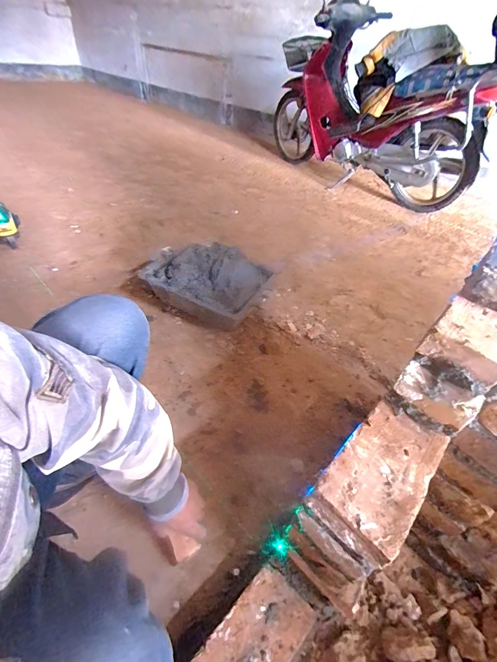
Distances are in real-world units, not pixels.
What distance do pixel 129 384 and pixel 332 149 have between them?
2534mm

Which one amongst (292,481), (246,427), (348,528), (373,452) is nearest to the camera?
(348,528)

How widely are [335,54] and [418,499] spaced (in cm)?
282.7

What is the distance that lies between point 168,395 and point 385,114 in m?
2.168

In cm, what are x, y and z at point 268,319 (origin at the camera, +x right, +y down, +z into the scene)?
(7.4, -4.5, 115.7)

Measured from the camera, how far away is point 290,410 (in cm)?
89.7

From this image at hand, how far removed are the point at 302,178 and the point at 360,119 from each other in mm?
548

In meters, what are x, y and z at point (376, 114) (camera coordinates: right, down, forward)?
(0.816, -1.384, 1.966)

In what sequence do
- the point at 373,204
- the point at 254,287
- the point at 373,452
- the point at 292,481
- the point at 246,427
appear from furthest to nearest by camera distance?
the point at 373,204 → the point at 254,287 → the point at 246,427 → the point at 292,481 → the point at 373,452

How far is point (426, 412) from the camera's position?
1.529 feet

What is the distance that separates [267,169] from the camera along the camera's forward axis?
2445mm

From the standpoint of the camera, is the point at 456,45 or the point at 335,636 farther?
the point at 456,45

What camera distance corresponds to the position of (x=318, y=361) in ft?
3.422

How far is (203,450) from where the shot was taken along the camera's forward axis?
2.586 ft

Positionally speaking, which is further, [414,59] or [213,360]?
[414,59]

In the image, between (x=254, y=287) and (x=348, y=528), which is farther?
(x=254, y=287)

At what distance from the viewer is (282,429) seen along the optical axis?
849mm

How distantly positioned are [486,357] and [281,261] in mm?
1157

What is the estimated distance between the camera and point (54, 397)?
0.827ft

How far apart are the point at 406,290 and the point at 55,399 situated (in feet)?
5.047

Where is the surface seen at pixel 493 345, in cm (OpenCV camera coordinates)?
(34.5, 2.1, 43.3)

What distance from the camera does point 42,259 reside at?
4.313ft

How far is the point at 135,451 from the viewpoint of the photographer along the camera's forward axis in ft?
1.331
